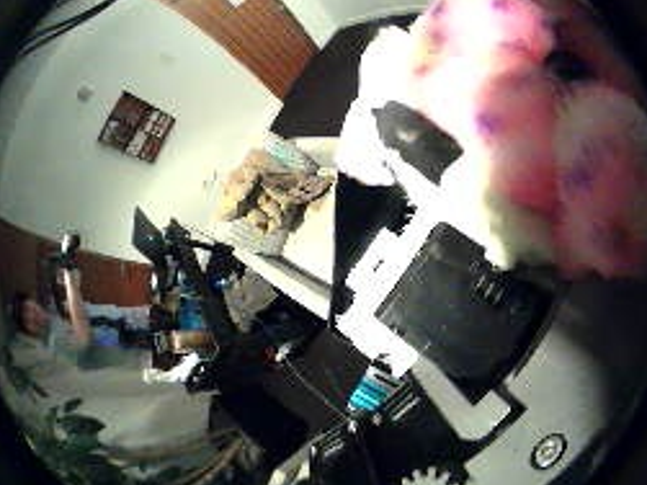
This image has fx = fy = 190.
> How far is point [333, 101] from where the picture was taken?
181.6 centimeters
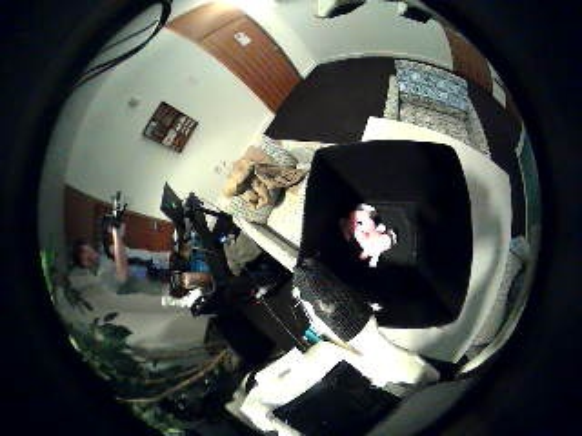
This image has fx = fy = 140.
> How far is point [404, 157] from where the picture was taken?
20.0 centimeters
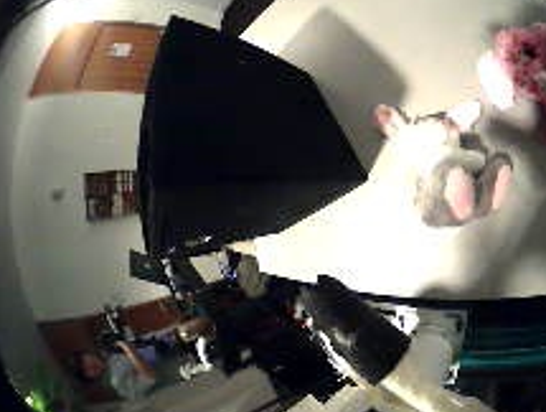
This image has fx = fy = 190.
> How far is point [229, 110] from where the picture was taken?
16.1 centimeters
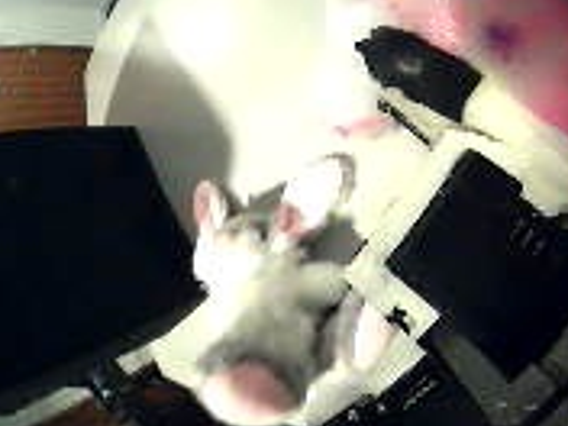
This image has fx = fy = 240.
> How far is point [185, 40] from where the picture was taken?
23.3 centimeters
